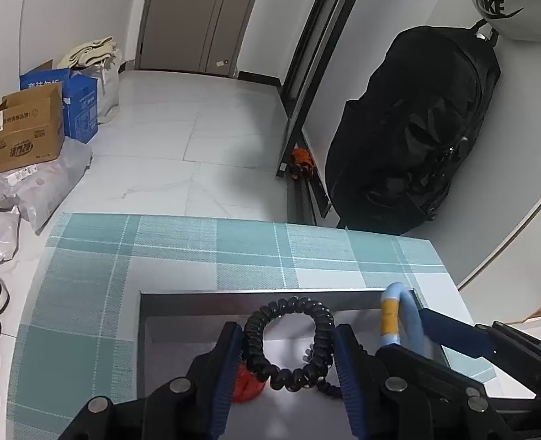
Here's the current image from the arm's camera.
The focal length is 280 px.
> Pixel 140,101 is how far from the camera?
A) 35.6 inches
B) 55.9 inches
B
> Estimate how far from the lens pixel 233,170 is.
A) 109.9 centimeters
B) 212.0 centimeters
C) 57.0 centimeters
A
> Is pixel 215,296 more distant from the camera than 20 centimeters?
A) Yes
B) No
B
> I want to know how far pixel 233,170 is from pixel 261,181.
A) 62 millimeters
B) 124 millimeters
B
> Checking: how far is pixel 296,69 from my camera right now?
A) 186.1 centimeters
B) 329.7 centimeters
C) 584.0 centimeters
A
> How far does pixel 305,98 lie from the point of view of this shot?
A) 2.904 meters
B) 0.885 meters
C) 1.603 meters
B
